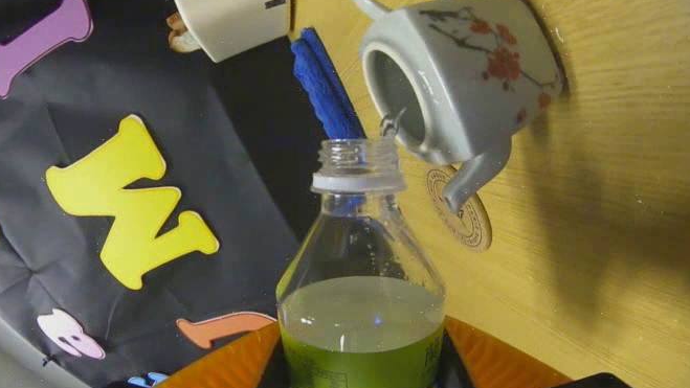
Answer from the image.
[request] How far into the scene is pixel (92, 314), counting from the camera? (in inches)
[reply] 25.2 in
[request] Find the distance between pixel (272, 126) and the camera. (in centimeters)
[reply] 58.0 cm
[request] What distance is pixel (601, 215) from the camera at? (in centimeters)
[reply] 11.4 cm
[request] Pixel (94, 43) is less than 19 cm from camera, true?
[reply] no
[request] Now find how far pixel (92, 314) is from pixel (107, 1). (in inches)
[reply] 32.9 in
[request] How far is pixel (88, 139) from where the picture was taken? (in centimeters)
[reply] 50.6 cm
